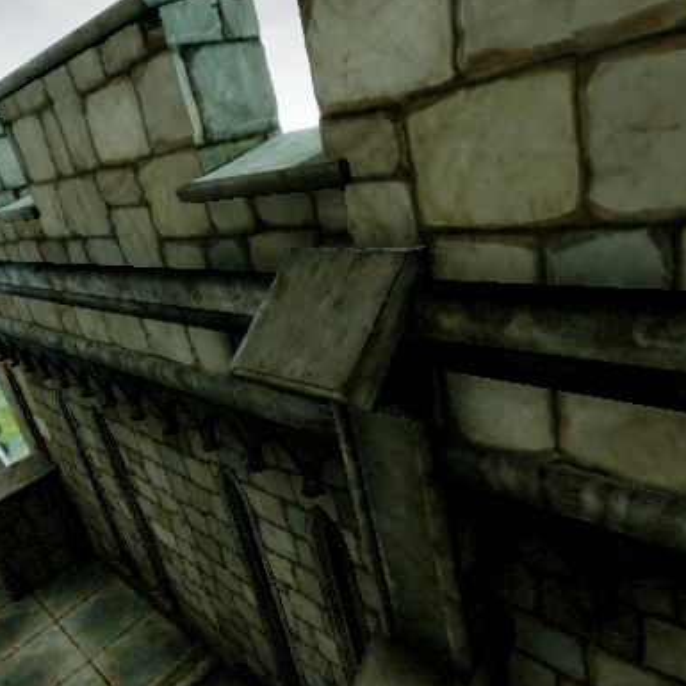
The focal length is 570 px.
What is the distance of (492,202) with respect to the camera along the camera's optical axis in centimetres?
171

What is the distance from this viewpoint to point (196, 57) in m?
2.48

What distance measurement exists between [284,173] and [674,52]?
1.28 meters

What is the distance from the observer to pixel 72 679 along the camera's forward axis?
6370 mm

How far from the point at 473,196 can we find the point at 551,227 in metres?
0.25

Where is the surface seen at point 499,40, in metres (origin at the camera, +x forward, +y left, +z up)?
(1.50, -0.40, 0.79)

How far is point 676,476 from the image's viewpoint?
171 cm

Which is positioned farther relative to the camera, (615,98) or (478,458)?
(478,458)

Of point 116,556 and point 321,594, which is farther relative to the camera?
point 116,556

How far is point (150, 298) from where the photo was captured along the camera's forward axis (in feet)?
10.1

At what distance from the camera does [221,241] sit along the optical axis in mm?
2672

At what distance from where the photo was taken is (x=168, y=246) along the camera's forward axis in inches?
119

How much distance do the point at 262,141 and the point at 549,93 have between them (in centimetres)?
168

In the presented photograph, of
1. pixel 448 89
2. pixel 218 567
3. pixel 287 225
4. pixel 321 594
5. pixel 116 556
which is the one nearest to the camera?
pixel 448 89

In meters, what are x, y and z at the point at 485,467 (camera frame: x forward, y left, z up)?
(2.14, -0.51, -0.46)

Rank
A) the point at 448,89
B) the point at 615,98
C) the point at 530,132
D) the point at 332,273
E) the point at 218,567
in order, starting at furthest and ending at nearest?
the point at 218,567 > the point at 332,273 > the point at 448,89 > the point at 530,132 > the point at 615,98

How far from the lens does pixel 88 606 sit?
24.2 feet

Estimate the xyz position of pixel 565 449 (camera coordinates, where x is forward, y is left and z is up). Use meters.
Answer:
(1.91, -0.71, -0.34)

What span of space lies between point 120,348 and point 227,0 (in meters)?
2.43

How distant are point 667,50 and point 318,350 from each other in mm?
1215

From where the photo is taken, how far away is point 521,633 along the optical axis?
2.79 m

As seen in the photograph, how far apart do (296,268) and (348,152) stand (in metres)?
0.49

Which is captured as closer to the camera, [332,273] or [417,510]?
[332,273]
